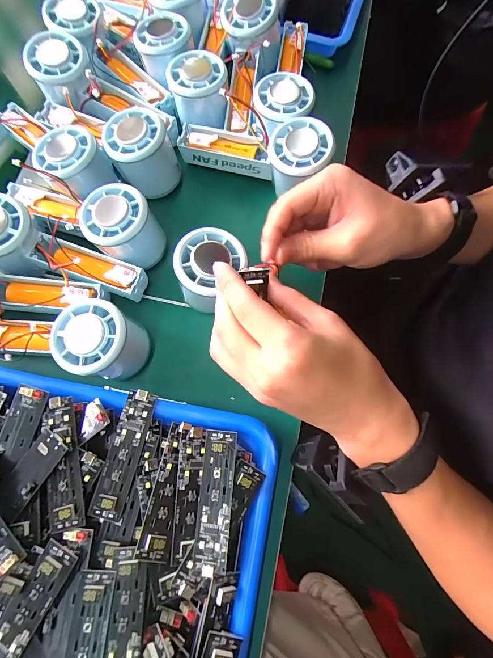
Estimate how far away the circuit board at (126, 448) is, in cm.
24.2
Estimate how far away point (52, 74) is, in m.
0.31
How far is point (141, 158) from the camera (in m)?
0.28
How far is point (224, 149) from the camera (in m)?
0.31
